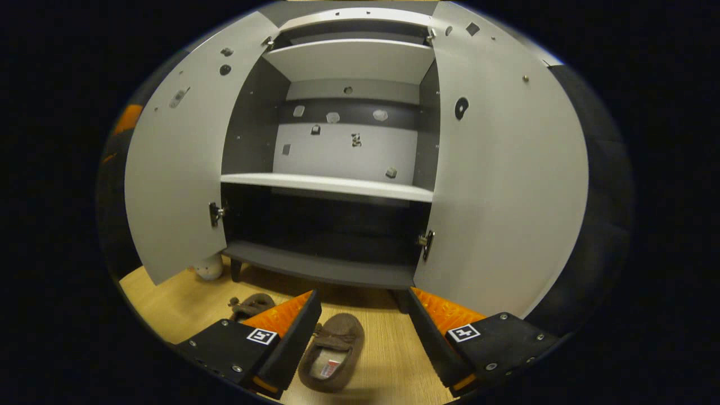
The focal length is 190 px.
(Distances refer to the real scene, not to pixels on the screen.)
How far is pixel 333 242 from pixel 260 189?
0.33 meters

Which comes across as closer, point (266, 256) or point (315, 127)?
point (266, 256)

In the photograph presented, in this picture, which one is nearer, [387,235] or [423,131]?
[423,131]

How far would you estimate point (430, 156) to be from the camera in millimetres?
425

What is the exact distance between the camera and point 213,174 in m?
0.30

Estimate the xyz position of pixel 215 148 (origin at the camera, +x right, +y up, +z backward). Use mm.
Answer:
(-327, 150, -283)

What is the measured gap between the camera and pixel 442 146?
0.900ft

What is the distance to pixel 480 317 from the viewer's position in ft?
0.23

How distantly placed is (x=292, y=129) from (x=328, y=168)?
22.3 cm

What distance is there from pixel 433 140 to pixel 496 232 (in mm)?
336

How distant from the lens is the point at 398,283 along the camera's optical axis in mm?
334

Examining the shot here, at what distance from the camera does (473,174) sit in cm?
18.6

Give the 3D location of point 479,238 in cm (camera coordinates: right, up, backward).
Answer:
(13.1, -4.0, -16.3)

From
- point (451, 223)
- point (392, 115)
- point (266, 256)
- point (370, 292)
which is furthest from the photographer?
point (392, 115)

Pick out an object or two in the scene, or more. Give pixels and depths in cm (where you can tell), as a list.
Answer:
- wooden floor (388, 382)
- shoe cabinet (337, 185): 31.9 cm

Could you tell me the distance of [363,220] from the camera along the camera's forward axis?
0.62 m

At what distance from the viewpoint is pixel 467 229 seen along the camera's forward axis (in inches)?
7.54

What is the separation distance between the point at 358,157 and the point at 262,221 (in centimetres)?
43.2
